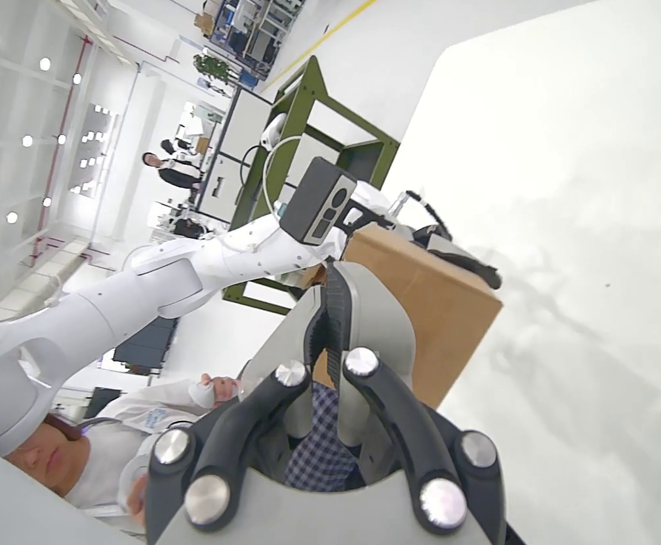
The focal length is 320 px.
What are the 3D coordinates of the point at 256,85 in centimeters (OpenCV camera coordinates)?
(-132.0, -327.3, 547.6)

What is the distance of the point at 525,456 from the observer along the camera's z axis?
0.31m

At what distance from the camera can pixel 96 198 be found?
225.83 inches

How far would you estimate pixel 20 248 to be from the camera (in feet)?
16.68

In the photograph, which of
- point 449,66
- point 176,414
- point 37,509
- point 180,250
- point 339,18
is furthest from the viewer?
point 339,18

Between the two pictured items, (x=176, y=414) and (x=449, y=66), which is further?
(x=176, y=414)

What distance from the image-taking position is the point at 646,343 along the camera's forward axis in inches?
9.77

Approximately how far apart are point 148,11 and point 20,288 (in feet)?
16.04

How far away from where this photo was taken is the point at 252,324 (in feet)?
10.17

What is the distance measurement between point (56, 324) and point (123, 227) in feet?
21.57

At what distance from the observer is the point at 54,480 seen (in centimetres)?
47.7

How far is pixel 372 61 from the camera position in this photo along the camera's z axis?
2.32 metres

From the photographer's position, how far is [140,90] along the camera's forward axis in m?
5.65

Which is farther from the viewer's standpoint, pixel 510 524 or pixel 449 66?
pixel 449 66

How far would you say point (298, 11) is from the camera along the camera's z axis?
4.67 m

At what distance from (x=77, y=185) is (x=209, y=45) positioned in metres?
3.45

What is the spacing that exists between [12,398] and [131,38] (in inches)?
302.34

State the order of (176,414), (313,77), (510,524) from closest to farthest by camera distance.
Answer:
(510,524) < (176,414) < (313,77)

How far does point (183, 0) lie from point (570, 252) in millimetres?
6864

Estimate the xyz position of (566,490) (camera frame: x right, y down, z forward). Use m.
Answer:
(0.227, 0.209, 0.268)

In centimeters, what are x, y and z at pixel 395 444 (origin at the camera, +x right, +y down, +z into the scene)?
(1.4, 3.9, 6.8)

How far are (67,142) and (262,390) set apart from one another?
7.58 m

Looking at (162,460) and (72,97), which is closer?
(162,460)
